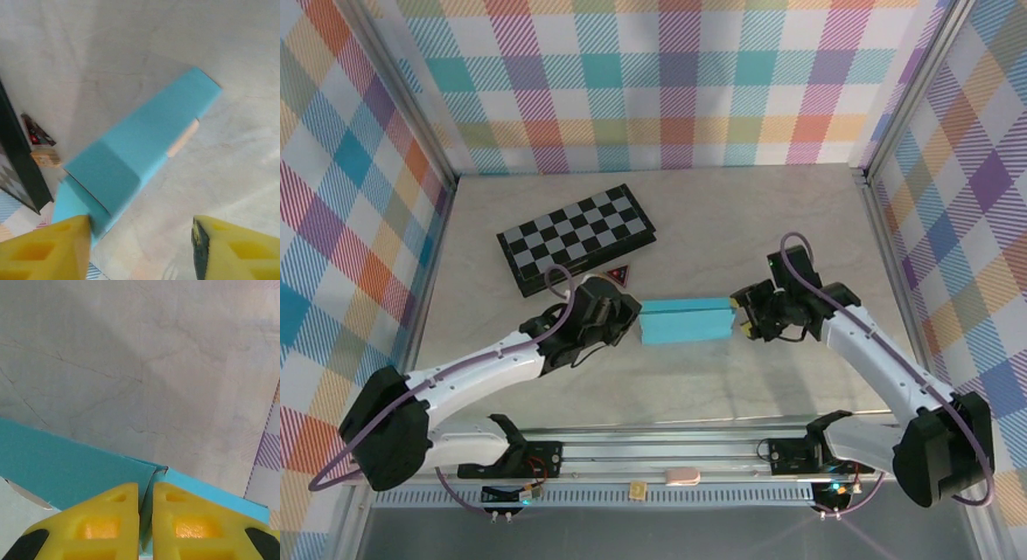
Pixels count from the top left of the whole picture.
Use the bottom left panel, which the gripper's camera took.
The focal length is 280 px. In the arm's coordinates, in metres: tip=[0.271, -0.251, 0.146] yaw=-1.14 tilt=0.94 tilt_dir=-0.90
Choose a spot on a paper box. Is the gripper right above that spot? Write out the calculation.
Paper box: at (60, 463)
Where the gripper would land: (74, 466)
Error right in the image ≈ 0.003 m
Error up in the image ≈ -0.003 m
Image right, in the arm's axes = (cos(yaw), sin(yaw)) = (cos(-1.14), sin(-1.14)) = (0.418, -0.909)
Image up, in the arm's axes = (-sin(yaw), cos(yaw)) = (0.909, 0.418)
Move = error right × image right + error up × image up = 0.003 × (0.418, -0.909) + (-0.003) × (0.909, 0.418) = (-0.001, -0.004) m
Goal = tip + move = (0.271, -0.251) + (-0.001, -0.004) = (0.270, -0.255) m
Length of the move = √((-0.001)² + (-0.004)²) = 0.004 m
Lined up (within 0.02 m)? 0.004 < 0.02, so yes
